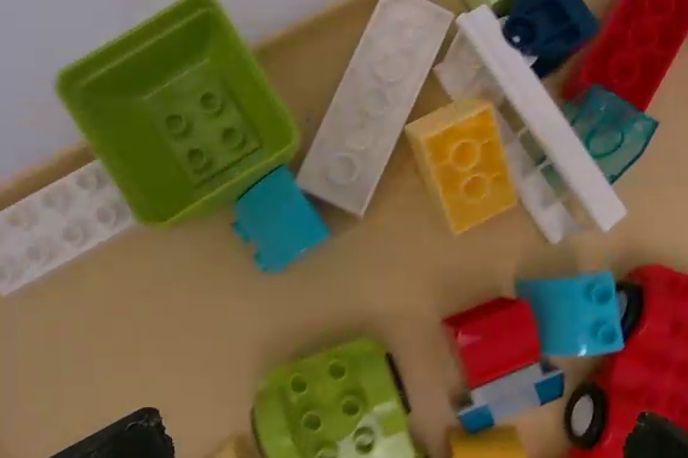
In the robot's view, is the long white block near (503, 61) narrower than 2.4cm? yes
In camera-relative terms, what left/right, up/down and forward/back movement carries the long white block near (503, 61) to the position of the yellow block near (454, 141)? left by 1.7cm; down by 2.8cm; forward by 0.9cm
